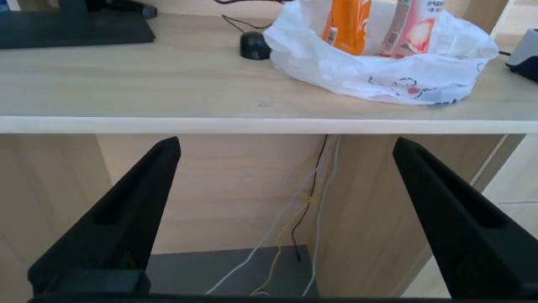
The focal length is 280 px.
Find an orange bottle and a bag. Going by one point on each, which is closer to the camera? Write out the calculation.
Orange bottle: pixel (345, 33), depth ~ 40.8 cm
Bag: pixel (426, 79), depth ~ 33.0 cm
Compare the depths: 33.0 < 40.8
Closer to the camera: bag
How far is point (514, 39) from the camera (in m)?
0.634
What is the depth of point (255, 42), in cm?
43.4
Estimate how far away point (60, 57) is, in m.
0.386
